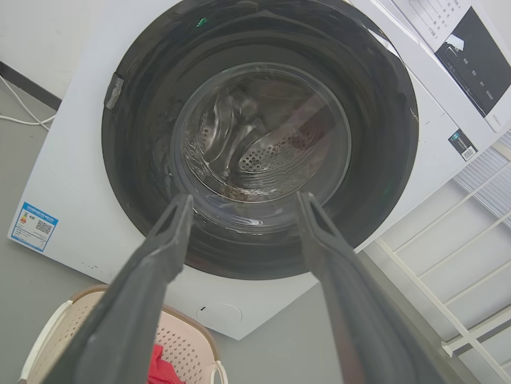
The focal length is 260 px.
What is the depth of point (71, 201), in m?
0.48
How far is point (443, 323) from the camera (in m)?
1.72
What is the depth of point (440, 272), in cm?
174.0
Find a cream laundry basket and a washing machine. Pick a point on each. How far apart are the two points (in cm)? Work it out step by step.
Cream laundry basket: pixel (183, 336), depth: about 53.5 cm
Washing machine: pixel (244, 102), depth: about 44.4 cm
Offset across the image: about 46.9 cm
Depth offset = 53.5 - 44.4 = 9.1 cm
Straight-line distance = sqrt(offset across the image^2 + depth offset^2) = sqrt(46.9^2 + 9.1^2) = 47.8 cm
